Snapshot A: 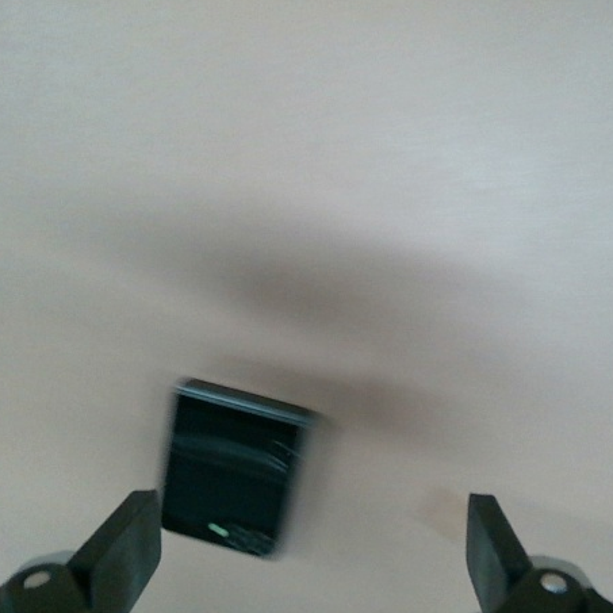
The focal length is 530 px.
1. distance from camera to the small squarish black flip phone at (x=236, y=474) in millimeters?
About 271 mm
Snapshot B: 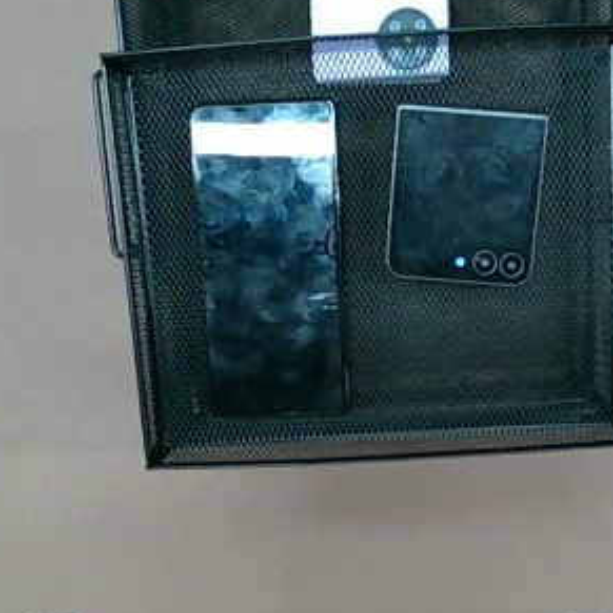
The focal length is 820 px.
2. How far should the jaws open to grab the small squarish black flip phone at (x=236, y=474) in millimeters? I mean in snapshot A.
About 69 mm
